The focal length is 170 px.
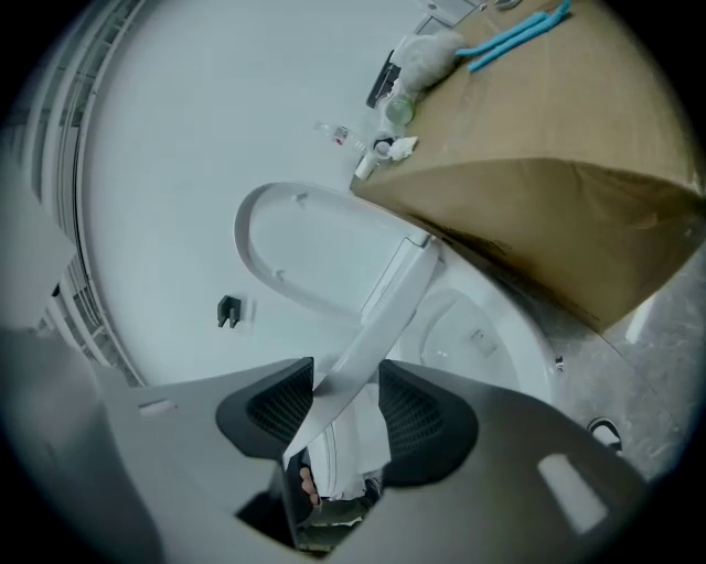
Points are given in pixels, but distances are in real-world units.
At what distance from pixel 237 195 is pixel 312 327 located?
2.617 ft

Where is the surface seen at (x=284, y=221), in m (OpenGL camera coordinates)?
(-0.194, 0.171, -0.449)

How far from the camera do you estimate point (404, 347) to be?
452mm

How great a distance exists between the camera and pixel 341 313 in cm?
58.3

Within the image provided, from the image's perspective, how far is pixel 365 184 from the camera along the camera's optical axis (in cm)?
42.2

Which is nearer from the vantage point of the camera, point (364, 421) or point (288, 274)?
point (288, 274)

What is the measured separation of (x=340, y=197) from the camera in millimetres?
390

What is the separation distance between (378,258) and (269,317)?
740 millimetres

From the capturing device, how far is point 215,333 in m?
0.89

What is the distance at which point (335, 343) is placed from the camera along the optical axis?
1.07 metres

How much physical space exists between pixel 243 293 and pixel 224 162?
2.082 feet

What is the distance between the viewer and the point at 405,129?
272 millimetres

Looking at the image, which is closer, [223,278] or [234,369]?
[223,278]

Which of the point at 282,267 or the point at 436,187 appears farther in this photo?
the point at 282,267

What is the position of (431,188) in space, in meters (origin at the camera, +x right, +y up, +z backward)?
(0.115, 0.131, -0.206)

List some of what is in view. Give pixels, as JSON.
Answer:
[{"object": "seat", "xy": [386, 308]}]

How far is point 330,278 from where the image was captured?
0.53m

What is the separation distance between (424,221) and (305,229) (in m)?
0.33
